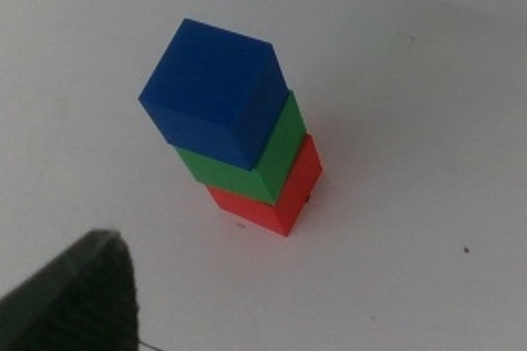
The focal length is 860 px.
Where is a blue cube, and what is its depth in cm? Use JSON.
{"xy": [217, 92], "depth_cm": 40.9}
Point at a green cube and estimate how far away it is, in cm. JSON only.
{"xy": [254, 183], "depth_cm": 45.8}
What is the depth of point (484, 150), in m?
0.543
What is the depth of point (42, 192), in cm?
55.2
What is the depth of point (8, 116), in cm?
58.5
